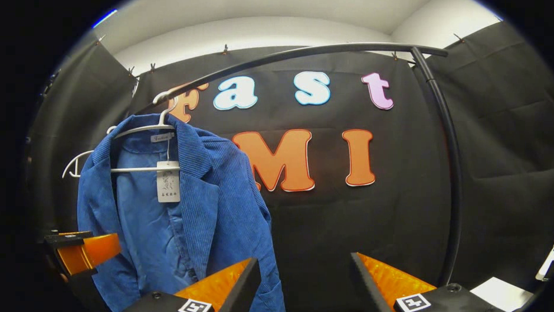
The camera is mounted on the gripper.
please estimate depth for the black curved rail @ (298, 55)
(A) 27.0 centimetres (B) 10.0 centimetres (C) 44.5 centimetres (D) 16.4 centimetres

A

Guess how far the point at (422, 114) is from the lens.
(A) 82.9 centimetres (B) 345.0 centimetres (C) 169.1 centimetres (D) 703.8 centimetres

A

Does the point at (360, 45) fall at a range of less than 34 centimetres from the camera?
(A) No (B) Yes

B

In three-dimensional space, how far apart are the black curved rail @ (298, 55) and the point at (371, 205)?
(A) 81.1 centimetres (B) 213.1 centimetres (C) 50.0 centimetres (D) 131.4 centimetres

A

